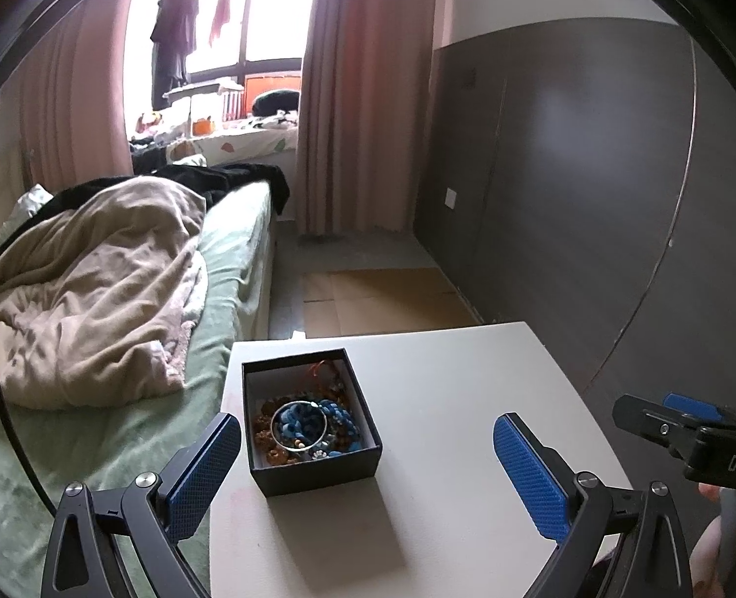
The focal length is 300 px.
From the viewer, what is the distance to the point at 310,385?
0.892 ft

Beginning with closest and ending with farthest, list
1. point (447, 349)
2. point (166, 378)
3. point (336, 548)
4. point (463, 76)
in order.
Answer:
1. point (336, 548)
2. point (166, 378)
3. point (447, 349)
4. point (463, 76)

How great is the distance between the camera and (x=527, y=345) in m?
0.391

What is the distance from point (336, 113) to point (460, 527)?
1.556 m

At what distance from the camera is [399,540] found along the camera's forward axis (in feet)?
0.609

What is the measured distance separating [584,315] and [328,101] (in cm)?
136.7

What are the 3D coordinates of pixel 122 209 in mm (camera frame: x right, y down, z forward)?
(-483, -193, 434)

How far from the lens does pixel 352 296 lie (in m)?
1.240

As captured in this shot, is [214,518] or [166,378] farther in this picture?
[166,378]

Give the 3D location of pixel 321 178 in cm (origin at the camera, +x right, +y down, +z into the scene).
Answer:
(-23.1, -61.1, 143.4)

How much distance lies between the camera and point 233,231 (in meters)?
0.685

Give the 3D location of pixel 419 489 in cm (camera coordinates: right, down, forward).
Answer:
(4.7, 16.8, 22.7)

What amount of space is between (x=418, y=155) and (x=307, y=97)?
0.670m

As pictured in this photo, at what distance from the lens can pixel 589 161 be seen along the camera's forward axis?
1.848ft

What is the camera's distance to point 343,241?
5.469ft

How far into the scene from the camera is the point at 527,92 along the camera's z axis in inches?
28.32

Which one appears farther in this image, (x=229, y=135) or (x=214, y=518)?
(x=229, y=135)

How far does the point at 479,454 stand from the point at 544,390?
137mm

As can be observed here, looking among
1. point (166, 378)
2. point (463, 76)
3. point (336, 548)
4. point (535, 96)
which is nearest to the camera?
point (336, 548)

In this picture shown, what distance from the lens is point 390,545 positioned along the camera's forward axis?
0.181 m

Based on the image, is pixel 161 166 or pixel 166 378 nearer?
pixel 166 378

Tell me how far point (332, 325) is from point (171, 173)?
865mm

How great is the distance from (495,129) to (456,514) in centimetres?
116.8
